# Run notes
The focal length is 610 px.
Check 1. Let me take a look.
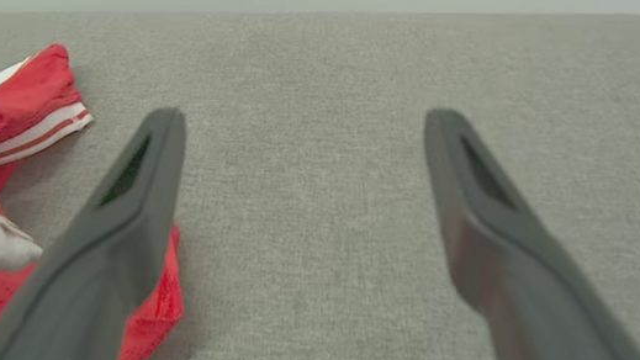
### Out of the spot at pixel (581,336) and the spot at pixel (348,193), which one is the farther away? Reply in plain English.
In this photo, of the spot at pixel (581,336) and the spot at pixel (348,193), the more distant one is the spot at pixel (348,193).

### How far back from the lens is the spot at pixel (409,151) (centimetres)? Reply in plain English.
Along the camera's viewing axis, the spot at pixel (409,151) is 33 cm out.

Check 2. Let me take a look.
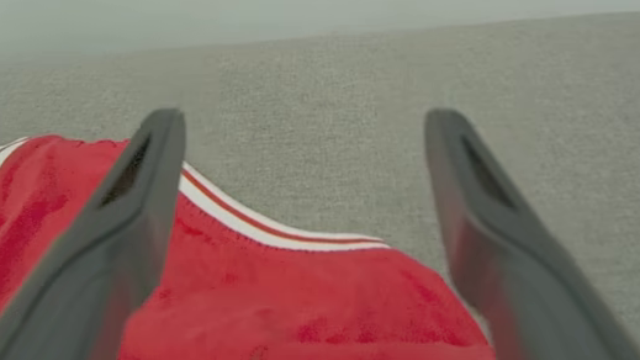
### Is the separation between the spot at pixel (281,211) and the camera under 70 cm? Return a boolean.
true

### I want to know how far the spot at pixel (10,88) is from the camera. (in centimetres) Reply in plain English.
Seen from the camera, the spot at pixel (10,88) lies at a depth of 43 cm.

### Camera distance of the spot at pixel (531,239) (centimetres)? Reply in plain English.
The spot at pixel (531,239) has a depth from the camera of 8 cm.

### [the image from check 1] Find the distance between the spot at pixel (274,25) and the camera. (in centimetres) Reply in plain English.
The camera is separated from the spot at pixel (274,25) by 47 cm.

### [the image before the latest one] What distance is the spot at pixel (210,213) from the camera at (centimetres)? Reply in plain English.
Measured from the camera, the spot at pixel (210,213) is 30 cm away.

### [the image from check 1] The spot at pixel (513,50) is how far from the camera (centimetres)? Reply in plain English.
Looking through the camera, the spot at pixel (513,50) is about 43 cm away.

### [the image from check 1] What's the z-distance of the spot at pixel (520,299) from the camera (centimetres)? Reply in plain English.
Looking through the camera, the spot at pixel (520,299) is about 8 cm away.

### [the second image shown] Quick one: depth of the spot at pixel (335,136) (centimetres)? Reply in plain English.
The spot at pixel (335,136) is at a depth of 34 cm.

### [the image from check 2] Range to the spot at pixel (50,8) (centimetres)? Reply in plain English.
The camera is separated from the spot at pixel (50,8) by 62 cm.

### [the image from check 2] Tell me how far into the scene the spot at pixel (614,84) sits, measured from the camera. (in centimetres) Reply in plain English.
Seen from the camera, the spot at pixel (614,84) lies at a depth of 37 cm.

